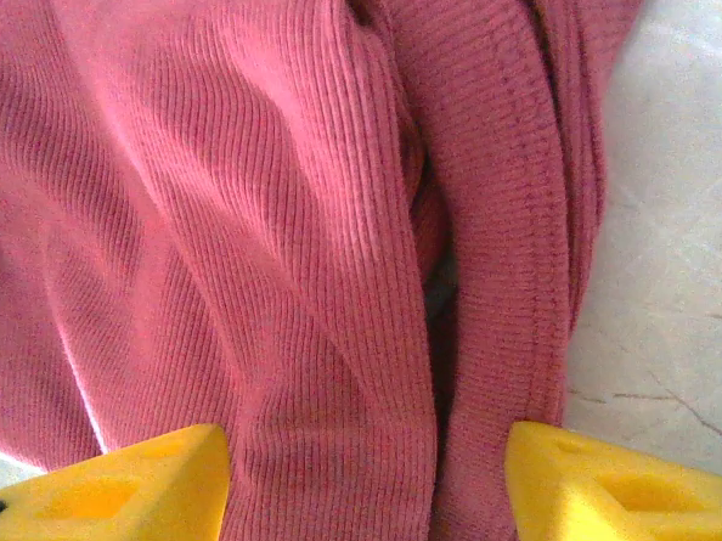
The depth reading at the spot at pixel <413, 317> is 3.6 inches.
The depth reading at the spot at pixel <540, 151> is 3.2 inches.
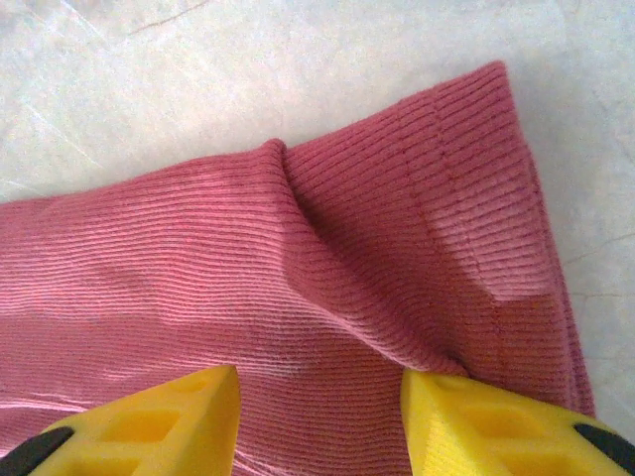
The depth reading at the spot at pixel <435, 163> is 2.6 inches.
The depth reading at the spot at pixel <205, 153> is 3.9 inches.
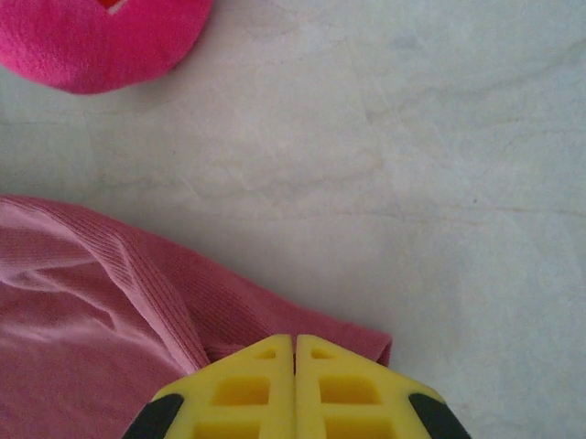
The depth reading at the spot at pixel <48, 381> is 8.1 inches.
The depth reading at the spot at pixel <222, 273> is 6.4 inches.
